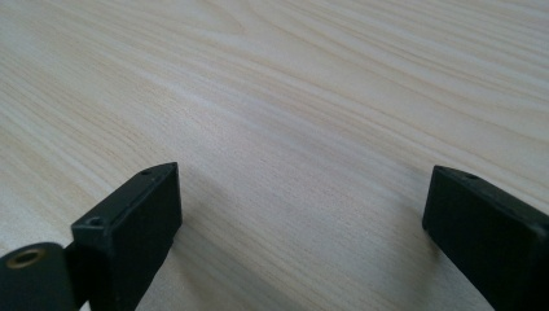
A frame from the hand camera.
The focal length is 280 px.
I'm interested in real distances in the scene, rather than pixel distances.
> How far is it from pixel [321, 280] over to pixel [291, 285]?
Approx. 0.010 m.
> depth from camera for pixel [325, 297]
Approx. 0.092 m.
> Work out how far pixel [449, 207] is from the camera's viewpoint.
Approx. 0.077 m.
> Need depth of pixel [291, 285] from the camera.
Approx. 0.093 m.
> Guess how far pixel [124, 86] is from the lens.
Approx. 0.132 m.
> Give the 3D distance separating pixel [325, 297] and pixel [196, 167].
Approx. 0.067 m.
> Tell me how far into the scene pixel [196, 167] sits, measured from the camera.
Approx. 0.113 m.
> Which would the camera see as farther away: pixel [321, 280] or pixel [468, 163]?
Pixel [468, 163].
